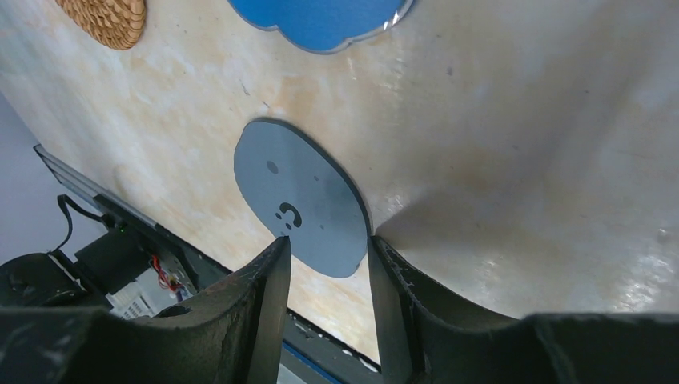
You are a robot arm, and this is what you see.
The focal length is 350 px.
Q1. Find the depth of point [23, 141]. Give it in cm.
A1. Approximately 54.0cm

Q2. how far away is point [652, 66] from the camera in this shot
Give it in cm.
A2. Approximately 6.4cm

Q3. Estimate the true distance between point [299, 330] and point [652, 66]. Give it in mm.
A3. Approximately 268mm

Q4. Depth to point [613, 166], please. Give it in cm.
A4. Approximately 7.8cm

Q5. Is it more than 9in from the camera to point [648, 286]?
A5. No

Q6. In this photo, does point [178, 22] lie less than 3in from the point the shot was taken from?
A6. No

